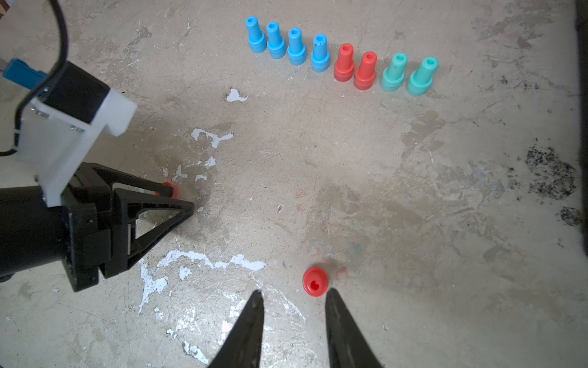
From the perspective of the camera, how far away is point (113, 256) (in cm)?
16.7

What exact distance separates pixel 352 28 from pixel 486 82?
191 mm

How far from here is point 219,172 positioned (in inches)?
10.55

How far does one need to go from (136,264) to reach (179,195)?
3.48 inches

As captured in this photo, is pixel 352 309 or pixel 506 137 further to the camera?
pixel 506 137

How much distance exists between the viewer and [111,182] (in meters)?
0.21

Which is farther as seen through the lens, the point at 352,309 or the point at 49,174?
the point at 352,309

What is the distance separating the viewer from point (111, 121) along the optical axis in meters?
0.16

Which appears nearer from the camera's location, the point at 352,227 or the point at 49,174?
the point at 49,174

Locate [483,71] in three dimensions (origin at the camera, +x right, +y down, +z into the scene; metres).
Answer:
(0.246, -0.134, 0.266)

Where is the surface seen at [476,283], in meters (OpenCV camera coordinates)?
(0.182, 0.092, 0.203)

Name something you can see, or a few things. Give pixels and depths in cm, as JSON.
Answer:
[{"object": "worn table", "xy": [414, 191], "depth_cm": 23.4}, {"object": "red stamp", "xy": [314, 281], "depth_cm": 19.2}]

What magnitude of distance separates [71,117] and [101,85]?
2.8 cm

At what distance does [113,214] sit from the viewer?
17.0 cm

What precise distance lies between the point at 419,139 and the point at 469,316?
0.581 ft

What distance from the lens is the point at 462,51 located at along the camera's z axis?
10.95 inches

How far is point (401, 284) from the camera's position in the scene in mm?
210

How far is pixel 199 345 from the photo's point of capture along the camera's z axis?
216mm
